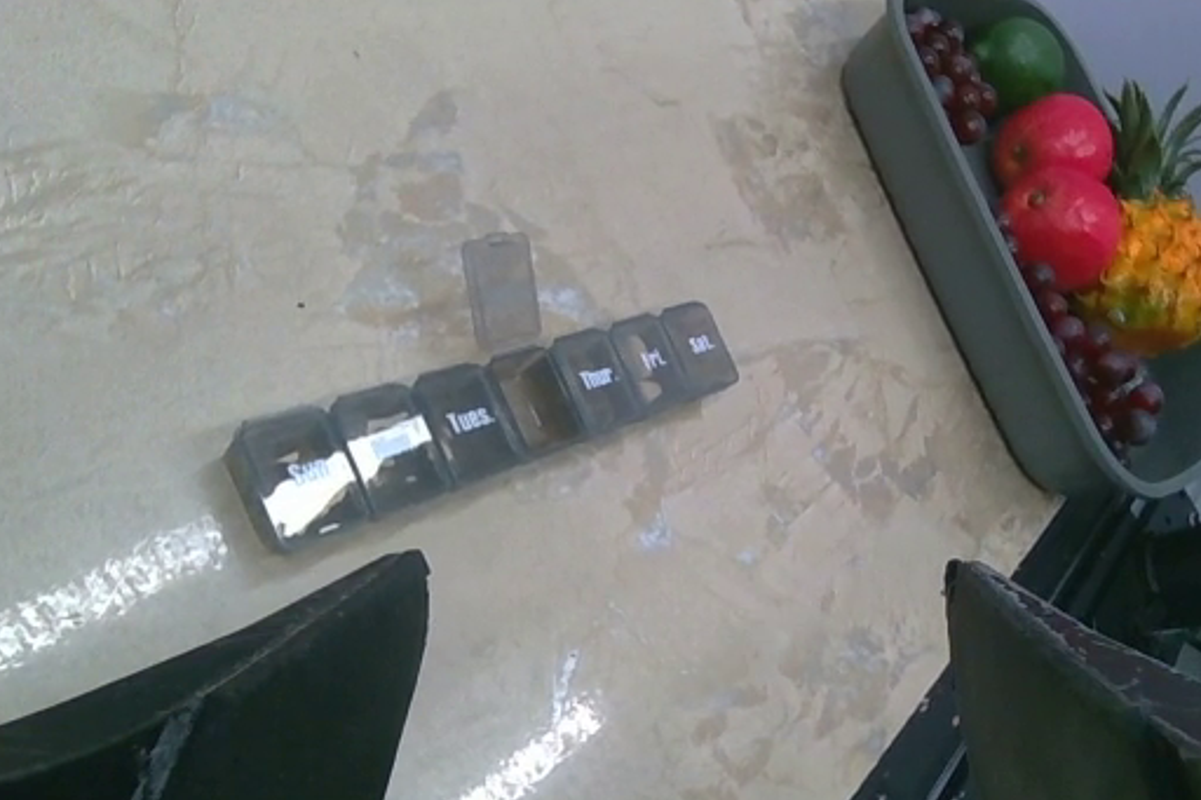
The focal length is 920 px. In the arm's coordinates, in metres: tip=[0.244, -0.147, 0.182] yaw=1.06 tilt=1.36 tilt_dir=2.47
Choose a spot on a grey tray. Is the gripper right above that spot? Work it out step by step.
Grey tray: pixel (953, 233)
Spot straight below the gripper: (358, 720)
Offset right in the image ~ 0.272 m
Offset up in the image ~ 0.289 m
Image right, in the arm's axes = (cos(yaw), sin(yaw)) = (cos(1.06), sin(1.06)) = (0.489, 0.872)
Image up, in the arm's axes = (-sin(yaw), cos(yaw)) = (-0.872, 0.489)
Move = offset right * image right + offset up * image up = 0.272 * (0.489, 0.872) + 0.289 * (-0.872, 0.489) = (-0.119, 0.379) m
Goal = tip + move = (0.244, -0.147) + (-0.119, 0.379) = (0.125, 0.232) m
Distance to move = sqrt((-0.119)**2 + 0.379**2) = 0.397 m
Lined up (within 0.02 m)? 0.397 >= 0.02, so no
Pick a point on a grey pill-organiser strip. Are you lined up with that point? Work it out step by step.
Grey pill-organiser strip: pixel (484, 421)
Spot straight below the gripper: (358, 720)
Offset right in the image ~ 0.018 m
Offset up in the image ~ 0.095 m
Image right, in the arm's axes = (cos(yaw), sin(yaw)) = (cos(1.06), sin(1.06)) = (0.489, 0.872)
Image up, in the arm's axes = (-sin(yaw), cos(yaw)) = (-0.872, 0.489)
Move = offset right * image right + offset up * image up = 0.018 * (0.489, 0.872) + 0.095 * (-0.872, 0.489) = (-0.074, 0.062) m
Goal = tip + move = (0.244, -0.147) + (-0.074, 0.062) = (0.170, -0.085) m
Distance to move = sqrt((-0.074)**2 + 0.062**2) = 0.097 m
Lined up (within 0.02 m)? 0.097 >= 0.02, so no
